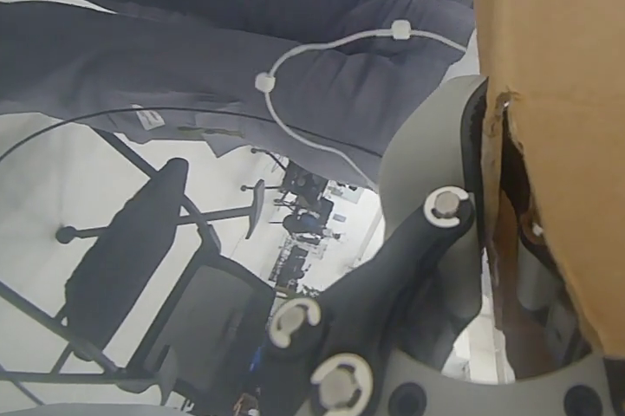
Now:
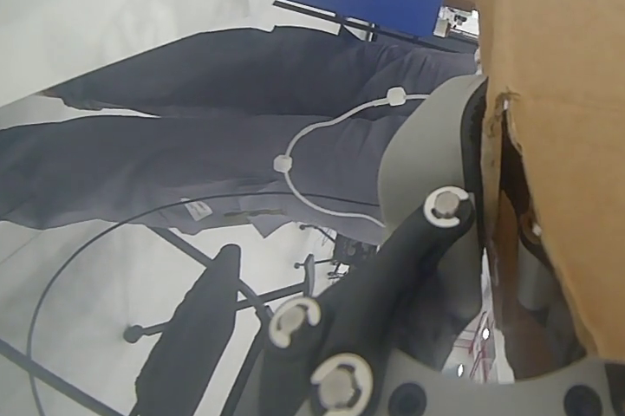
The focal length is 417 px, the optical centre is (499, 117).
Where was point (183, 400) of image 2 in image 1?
[114, 308]
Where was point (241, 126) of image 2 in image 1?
[206, 38]
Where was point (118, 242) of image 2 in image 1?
[58, 139]
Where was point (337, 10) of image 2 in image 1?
out of view
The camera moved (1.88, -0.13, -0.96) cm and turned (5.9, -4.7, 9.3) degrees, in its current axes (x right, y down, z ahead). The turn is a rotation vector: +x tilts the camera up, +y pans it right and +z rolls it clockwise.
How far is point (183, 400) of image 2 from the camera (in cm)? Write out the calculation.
Same point in image 1: (114, 308)
Lens distortion: too large to triangulate
Depth by eye ≈ 101.8 cm
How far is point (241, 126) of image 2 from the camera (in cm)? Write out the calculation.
Same point in image 1: (206, 38)
Lens distortion: too large to triangulate
Depth by eye ≈ 69.0 cm
